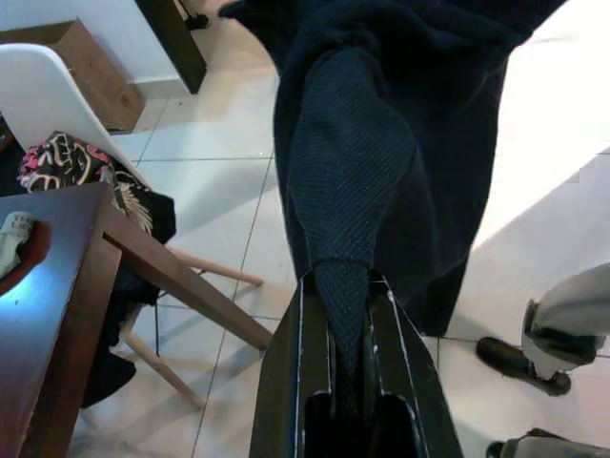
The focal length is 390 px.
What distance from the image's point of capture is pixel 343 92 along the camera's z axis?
106 millimetres

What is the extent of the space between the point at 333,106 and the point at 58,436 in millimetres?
429

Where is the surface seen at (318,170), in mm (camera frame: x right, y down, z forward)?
(3, -14, 96)

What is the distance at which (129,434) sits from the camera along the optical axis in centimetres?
98.2

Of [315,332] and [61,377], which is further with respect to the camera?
[61,377]

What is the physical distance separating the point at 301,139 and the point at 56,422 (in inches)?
16.24

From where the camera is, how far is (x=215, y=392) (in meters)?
0.993

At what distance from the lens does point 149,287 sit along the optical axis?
2.223 feet

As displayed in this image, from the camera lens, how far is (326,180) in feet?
0.306

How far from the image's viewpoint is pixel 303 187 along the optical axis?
0.096 m

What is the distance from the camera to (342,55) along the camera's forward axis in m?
0.112

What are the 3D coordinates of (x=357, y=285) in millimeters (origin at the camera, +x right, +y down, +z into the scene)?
(10, 12, 79)

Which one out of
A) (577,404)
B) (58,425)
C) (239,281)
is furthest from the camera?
(239,281)

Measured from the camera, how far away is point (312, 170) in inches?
3.82

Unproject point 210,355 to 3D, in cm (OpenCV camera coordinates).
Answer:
(-26.2, 34.4, 104.2)

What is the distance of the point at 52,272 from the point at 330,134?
434 mm

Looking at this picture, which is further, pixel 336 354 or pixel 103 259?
pixel 103 259

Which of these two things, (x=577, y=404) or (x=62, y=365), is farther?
(x=577, y=404)

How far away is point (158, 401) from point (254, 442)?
1105 mm

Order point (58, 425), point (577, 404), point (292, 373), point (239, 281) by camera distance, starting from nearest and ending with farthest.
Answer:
point (292, 373) → point (58, 425) → point (577, 404) → point (239, 281)

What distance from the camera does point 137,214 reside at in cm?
71.0

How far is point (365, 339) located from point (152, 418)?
1.108 metres

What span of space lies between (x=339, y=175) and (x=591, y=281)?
474mm
